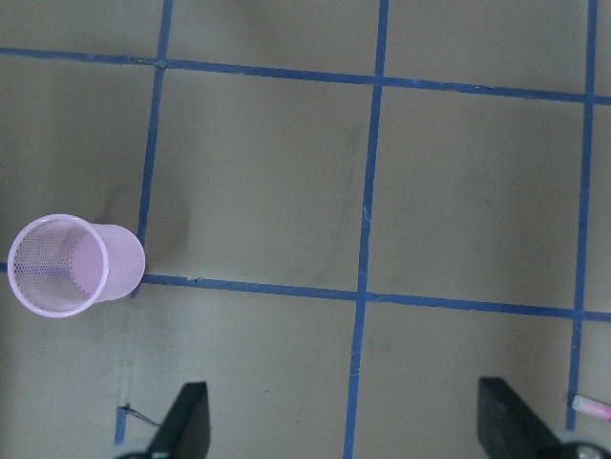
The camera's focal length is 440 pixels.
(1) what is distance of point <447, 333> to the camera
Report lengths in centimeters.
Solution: About 48.3 centimeters
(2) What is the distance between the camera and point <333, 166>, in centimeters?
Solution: About 49.0 centimeters
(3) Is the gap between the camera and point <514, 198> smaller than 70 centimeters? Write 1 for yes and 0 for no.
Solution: 1
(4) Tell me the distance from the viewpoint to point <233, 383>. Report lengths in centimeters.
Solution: About 48.0 centimeters
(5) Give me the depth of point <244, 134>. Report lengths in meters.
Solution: About 0.491 meters
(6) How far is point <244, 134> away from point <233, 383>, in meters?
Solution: About 0.272 meters
